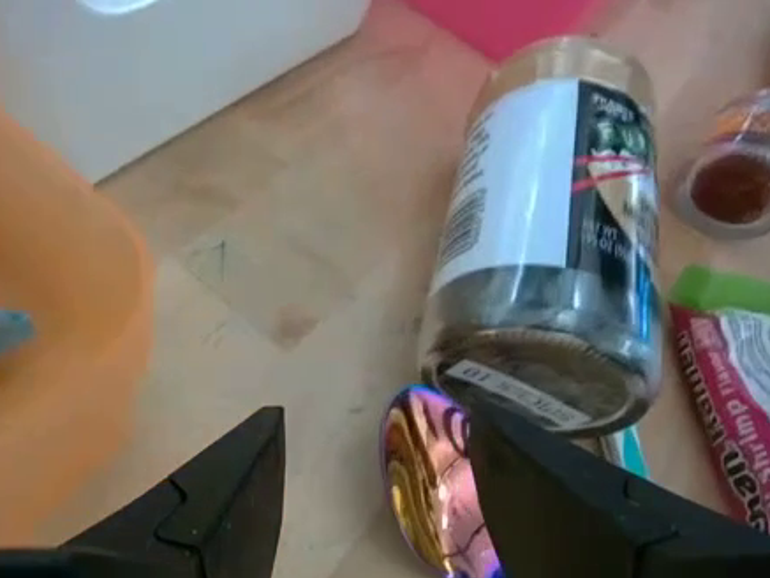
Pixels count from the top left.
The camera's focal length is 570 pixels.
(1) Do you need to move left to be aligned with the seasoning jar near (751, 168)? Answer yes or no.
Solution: No.
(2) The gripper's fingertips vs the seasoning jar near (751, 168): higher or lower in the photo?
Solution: Lower.
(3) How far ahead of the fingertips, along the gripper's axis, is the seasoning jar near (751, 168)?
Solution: 5 inches.
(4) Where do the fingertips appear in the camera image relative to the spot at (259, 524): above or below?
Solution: Above.
